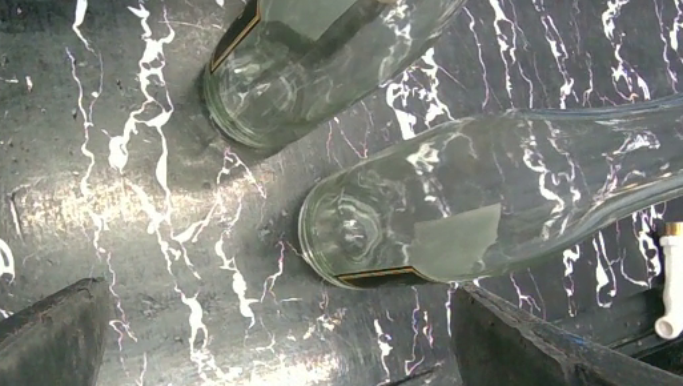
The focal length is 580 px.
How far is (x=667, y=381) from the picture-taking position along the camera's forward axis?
8.8 centimetres

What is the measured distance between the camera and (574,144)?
23.6 centimetres

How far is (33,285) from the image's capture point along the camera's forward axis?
11.87 inches

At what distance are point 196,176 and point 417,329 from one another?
196 millimetres

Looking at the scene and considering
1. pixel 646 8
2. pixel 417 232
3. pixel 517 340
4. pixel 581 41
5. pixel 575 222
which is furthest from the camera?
pixel 646 8

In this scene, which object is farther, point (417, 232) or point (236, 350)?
point (236, 350)

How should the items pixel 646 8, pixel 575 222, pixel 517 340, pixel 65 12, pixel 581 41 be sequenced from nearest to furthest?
pixel 517 340 < pixel 575 222 < pixel 65 12 < pixel 581 41 < pixel 646 8

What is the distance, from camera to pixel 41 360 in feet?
0.330

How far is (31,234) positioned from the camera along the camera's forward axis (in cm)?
30.6

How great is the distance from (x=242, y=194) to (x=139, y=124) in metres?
0.079

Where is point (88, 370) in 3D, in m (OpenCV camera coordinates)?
(-0.059, 0.042, 0.127)

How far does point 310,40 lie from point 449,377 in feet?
0.939

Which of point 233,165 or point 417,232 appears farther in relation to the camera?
point 233,165

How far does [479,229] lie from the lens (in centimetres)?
26.3

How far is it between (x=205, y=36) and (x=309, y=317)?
20.1 centimetres

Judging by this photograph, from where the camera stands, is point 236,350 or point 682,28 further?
point 682,28

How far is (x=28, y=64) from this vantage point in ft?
1.060

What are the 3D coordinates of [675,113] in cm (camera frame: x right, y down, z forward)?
(11.4, -2.7, 20.8)

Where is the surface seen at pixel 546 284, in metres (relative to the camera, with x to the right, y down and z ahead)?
(0.172, 0.078, 0.500)

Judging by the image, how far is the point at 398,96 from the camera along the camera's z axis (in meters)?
0.458

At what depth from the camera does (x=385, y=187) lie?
0.987 ft

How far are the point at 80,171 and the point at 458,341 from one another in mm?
261

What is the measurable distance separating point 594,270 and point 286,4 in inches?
15.58
